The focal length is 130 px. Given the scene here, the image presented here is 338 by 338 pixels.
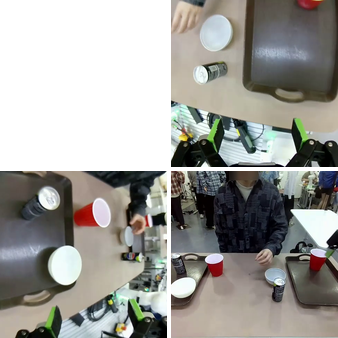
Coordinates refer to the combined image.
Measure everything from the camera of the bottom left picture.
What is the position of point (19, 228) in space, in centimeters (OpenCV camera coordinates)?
(-17.0, -6.8, 30.3)

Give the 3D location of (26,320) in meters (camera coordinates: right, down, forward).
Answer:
(-0.171, 0.192, 0.312)

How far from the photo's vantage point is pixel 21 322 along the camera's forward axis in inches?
11.80

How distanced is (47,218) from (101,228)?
0.284 metres

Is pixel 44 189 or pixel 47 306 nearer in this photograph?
pixel 44 189

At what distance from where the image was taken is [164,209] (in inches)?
105.63

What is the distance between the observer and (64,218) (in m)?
0.411

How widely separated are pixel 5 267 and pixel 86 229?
33.0 cm

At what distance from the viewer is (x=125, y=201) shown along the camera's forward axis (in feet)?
2.533

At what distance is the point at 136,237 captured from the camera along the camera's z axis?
890 mm

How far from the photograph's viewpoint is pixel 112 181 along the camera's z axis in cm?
60.3

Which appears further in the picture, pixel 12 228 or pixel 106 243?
pixel 106 243

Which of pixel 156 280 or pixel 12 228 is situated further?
pixel 156 280

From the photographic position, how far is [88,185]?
1.643ft

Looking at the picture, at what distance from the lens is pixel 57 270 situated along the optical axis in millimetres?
342

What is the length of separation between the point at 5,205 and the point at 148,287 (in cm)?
318.0

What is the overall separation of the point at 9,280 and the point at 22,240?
0.362ft
